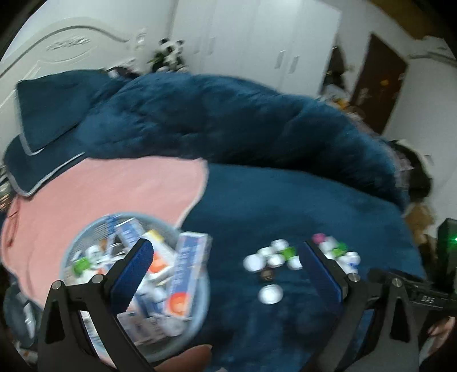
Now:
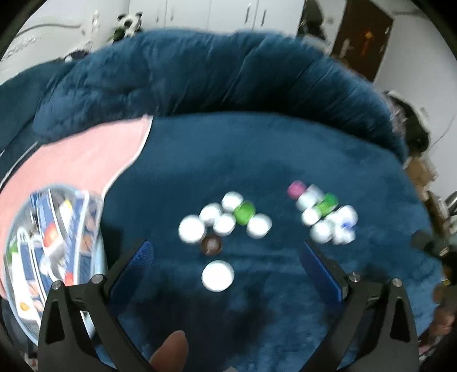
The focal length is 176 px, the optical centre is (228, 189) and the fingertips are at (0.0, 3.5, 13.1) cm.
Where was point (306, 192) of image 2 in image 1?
[325, 240]
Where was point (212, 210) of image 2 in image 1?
[267, 250]
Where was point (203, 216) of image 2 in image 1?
[260, 254]
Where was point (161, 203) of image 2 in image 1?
[227, 240]
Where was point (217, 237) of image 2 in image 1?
[271, 269]
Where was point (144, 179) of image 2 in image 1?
[209, 219]
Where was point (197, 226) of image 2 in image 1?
[257, 261]
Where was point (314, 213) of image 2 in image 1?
[330, 255]
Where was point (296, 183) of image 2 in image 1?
[319, 233]
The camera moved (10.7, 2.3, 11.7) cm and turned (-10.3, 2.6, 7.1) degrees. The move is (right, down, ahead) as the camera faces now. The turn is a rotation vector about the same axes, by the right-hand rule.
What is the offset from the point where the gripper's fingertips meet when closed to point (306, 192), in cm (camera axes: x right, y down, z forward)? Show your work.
Match in image 1: (325, 240)
Lens distortion: too large to triangulate
Estimated depth ≈ 32.7 cm
Right of the camera ≈ 15.7 cm
Down from the camera ≈ 0.4 cm
From the fingertips = (right, down, depth) − fingertips = (15.7, 0.4, 32.7) − (0.0, 3.5, 13.1) = (15.7, -3.1, 19.6) cm
Between the fingers? no
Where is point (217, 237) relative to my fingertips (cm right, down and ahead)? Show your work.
Match in image 1: (271, 269)
Lens distortion: too large to triangulate
Estimated depth ≈ 24.8 cm
Right of the camera = (x − centre x) × depth / focal length = (217 − 228) × 24.8 / 176 = -1.6 cm
Down from the camera = (y − centre y) × depth / focal length = (237 − 189) × 24.8 / 176 = 6.8 cm
From the fingertips = (right, down, depth) − fingertips = (-1.6, 6.8, 24.8) − (0.0, 3.5, 13.1) = (-1.6, 3.3, 11.7) cm
Between the fingers? no
